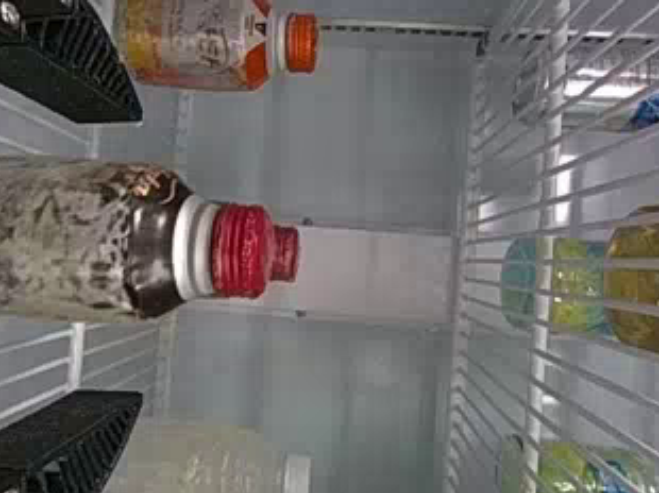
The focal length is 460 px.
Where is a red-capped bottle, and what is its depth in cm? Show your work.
Location: (73, 239)
Edges: (106, 321), (117, 164)
Size in pixels = sqrt((117 - 106)^2 + (321 - 164)^2) = 157 px
Physical size: about 6.0 cm
Depth = focal length * physical size / size in pixels = 460 * 6.0 / 157 = 17.6 cm
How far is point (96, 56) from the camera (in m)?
0.15
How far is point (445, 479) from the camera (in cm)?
43.2
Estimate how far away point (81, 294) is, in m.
0.17
